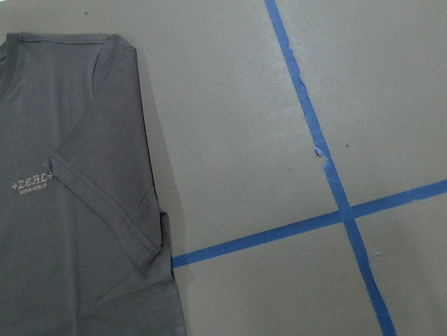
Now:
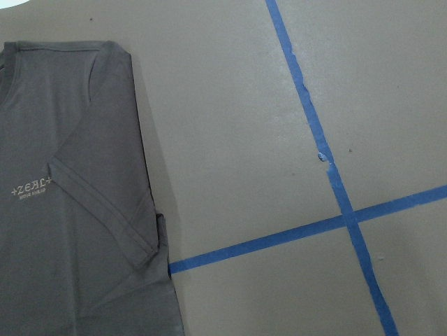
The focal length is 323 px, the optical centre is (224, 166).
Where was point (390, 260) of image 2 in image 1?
[386, 256]
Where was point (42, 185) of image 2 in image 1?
[43, 180]
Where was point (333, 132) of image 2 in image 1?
[330, 127]
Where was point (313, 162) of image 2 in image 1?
[309, 157]
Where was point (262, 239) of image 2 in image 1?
[259, 235]
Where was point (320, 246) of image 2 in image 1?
[316, 242]
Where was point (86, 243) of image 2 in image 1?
[85, 239]
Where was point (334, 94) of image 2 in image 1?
[331, 88]
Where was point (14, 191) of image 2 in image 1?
[14, 185]
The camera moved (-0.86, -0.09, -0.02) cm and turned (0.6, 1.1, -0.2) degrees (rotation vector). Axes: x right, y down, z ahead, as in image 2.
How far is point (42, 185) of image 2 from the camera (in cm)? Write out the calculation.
Match in image 1: (43, 180)
Lens distortion: small
Without the rotation = (43, 180) rotated by (-0.6, -1.1, 0.2) degrees = (35, 183)
Disparity in x = 35 - 42 = -7 px, too small to triangulate
Depth ≈ 35.4 cm
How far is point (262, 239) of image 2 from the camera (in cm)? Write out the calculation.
Match in image 1: (259, 235)
Lens distortion: small
Without the rotation = (259, 235) rotated by (-0.6, -1.1, 0.2) degrees = (253, 239)
Disparity in x = 253 - 262 = -9 px, too small to triangulate
Depth ≈ 28.6 cm
